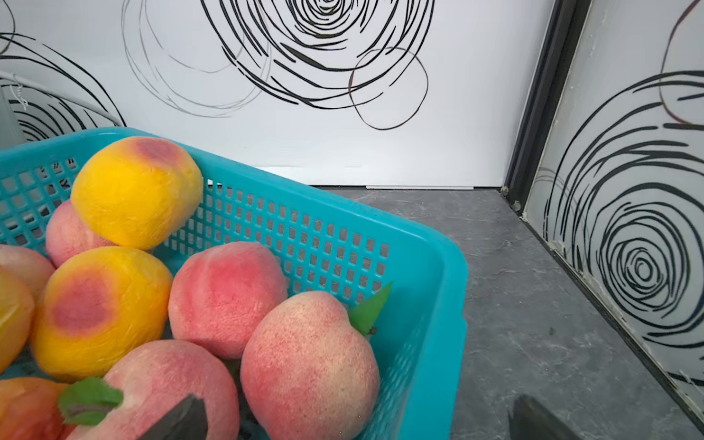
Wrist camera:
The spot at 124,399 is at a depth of 6.1 inches.
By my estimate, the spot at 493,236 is 15.4 inches from the camera.
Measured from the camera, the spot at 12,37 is 17.0 inches away.
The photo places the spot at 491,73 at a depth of 18.5 inches.
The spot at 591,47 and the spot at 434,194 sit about 10.2 inches from each other.
